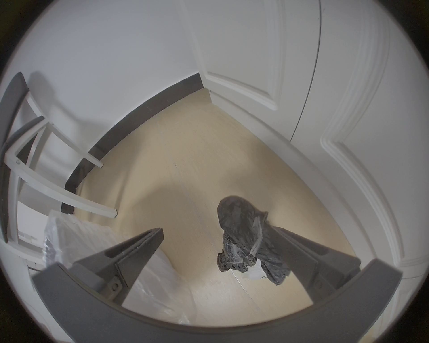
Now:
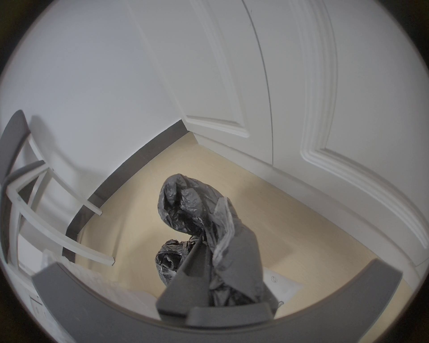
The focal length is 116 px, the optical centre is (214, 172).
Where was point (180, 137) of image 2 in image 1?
[193, 93]
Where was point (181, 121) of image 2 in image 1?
[198, 75]
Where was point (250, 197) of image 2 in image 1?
[259, 165]
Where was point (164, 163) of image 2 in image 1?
[172, 118]
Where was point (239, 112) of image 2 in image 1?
[275, 84]
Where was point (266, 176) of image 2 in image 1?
[277, 149]
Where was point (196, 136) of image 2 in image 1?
[211, 95]
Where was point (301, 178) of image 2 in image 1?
[312, 160]
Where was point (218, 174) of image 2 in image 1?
[231, 137]
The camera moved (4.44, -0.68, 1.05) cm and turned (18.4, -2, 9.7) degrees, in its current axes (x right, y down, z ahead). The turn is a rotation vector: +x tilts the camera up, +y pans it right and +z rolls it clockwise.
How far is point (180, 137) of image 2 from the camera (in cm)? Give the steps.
Same point in image 1: (193, 93)
Lens distortion: too large to triangulate
Depth by eye ≈ 69.3 cm
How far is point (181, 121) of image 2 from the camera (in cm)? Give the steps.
Same point in image 1: (198, 75)
Lens distortion: too large to triangulate
Depth by eye ≈ 64.9 cm
